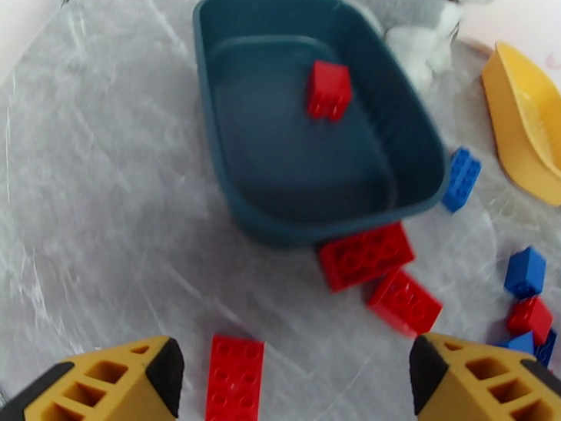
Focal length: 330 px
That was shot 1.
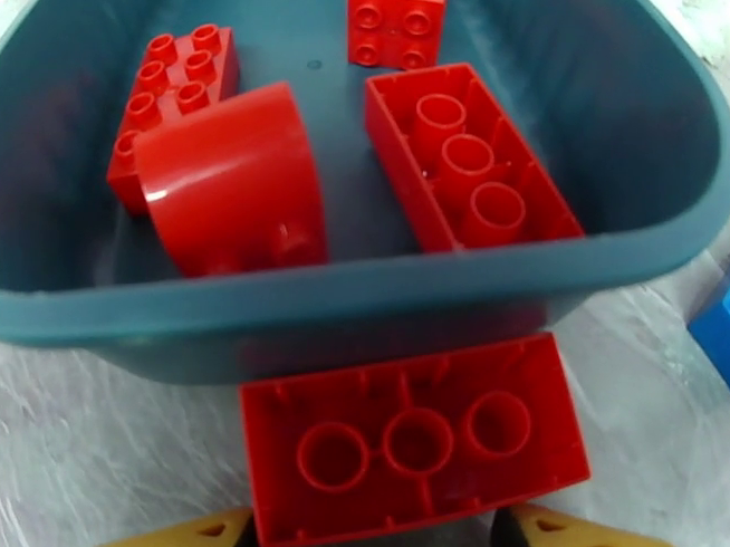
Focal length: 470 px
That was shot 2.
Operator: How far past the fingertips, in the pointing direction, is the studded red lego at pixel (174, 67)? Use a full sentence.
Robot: Counting only the direction the gripper points, the studded red lego at pixel (174, 67) is ahead of the jaw tips by 87 mm.
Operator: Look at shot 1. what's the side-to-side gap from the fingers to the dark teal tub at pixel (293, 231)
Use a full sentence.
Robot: The left/right gap between the gripper fingers and the dark teal tub at pixel (293, 231) measures 5 mm to the left.
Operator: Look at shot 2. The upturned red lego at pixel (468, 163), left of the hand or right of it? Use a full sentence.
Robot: Measured against the claw, the upturned red lego at pixel (468, 163) lies right.
